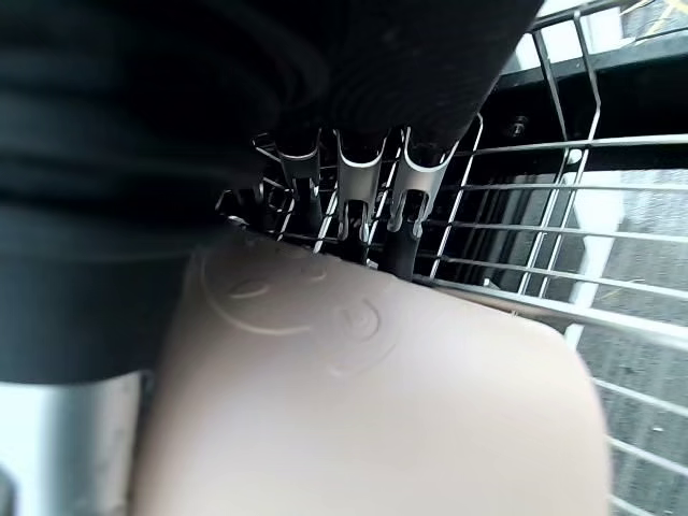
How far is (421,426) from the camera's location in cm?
6.4

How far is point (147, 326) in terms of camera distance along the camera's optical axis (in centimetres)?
6.1

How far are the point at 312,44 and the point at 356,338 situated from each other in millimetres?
58

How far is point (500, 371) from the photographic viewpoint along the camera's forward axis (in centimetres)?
7.2

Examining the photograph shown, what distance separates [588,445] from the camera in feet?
0.206

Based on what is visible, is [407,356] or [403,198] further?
[403,198]

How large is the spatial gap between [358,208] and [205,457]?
0.302ft

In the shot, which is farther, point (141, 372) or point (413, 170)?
point (413, 170)

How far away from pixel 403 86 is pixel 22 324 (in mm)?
77

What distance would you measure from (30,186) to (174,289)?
0.026 metres

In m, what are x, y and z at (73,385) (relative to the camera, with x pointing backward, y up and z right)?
(-0.056, -0.018, -0.042)

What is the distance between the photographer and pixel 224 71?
0.050 metres

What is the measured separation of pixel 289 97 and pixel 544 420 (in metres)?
0.078

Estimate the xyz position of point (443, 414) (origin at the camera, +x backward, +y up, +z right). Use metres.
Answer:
(-0.065, -0.027, 0.022)

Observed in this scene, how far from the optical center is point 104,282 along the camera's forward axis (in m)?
0.054

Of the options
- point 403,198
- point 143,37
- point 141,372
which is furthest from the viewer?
point 403,198

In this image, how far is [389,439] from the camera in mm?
62

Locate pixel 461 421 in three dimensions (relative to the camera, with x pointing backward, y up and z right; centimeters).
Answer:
(-6.4, -2.8, 2.5)

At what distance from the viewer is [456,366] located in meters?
0.074

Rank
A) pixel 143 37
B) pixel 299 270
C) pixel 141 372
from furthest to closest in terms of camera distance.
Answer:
pixel 299 270 → pixel 141 372 → pixel 143 37

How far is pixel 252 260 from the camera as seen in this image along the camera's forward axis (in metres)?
0.088

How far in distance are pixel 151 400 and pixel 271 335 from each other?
0.027 metres
